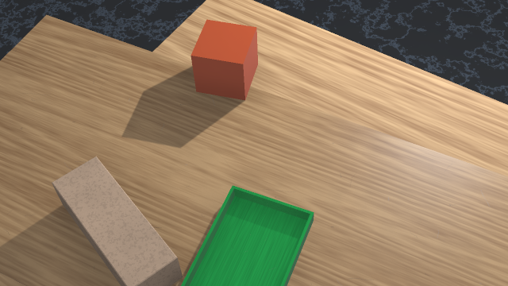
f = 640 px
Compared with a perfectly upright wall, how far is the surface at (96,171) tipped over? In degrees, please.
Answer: Around 90 degrees.
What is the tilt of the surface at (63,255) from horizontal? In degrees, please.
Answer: Around 0 degrees.
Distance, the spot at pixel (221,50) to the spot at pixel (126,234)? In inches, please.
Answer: Around 9 inches.
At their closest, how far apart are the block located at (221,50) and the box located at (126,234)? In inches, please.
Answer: Around 6 inches.
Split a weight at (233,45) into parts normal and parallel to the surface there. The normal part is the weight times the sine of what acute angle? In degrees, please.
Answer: Around 90 degrees.
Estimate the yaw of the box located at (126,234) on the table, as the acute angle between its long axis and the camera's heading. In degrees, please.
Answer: Around 36 degrees.
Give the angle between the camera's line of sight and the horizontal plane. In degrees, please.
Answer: Around 53 degrees.
